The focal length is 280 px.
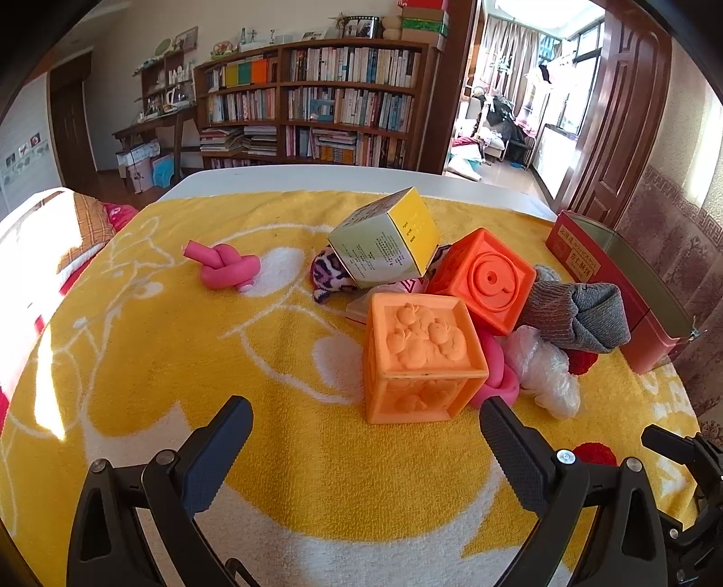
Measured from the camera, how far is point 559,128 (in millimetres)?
2589

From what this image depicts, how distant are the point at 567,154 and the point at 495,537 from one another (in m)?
4.137

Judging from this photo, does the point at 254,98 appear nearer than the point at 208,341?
No

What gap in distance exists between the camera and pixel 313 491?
12.6 centimetres

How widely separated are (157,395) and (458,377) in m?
0.191

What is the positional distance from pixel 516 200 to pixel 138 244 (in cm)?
64.4

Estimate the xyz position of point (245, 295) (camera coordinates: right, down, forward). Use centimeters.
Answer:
(-10.1, -1.9, 21.7)

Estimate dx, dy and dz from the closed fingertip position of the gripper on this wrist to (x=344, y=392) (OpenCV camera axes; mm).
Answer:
(-13, 11, 37)

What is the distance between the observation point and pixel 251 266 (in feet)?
0.703

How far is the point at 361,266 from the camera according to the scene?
0.591 feet

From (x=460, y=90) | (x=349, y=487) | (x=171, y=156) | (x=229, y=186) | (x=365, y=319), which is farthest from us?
(x=171, y=156)

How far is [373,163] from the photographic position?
4.514 ft

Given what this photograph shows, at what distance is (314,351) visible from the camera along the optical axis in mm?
187

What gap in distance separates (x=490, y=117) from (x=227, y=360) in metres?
4.394

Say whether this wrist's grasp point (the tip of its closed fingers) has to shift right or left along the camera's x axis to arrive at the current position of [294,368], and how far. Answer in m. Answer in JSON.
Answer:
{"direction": "left", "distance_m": 0.046}

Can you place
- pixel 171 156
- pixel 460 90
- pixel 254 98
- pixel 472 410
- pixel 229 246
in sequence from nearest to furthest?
1. pixel 472 410
2. pixel 229 246
3. pixel 460 90
4. pixel 254 98
5. pixel 171 156

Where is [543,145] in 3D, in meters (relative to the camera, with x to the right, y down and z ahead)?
(2.733, -2.665, 3.008)

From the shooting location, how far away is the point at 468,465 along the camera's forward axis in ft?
0.461

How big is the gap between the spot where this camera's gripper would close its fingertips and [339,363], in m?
0.055

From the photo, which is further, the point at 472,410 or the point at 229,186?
the point at 229,186

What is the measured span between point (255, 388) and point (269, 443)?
0.038m

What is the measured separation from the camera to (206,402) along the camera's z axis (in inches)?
5.96

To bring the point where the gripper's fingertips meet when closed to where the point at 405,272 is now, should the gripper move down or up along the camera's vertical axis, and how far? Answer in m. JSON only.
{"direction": "up", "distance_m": 0.063}

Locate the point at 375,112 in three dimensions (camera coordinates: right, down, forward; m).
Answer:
(0.050, -1.066, 1.155)

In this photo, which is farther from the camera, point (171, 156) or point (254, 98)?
point (171, 156)

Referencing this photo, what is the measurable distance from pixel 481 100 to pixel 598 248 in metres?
4.130

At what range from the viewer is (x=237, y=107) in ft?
4.399
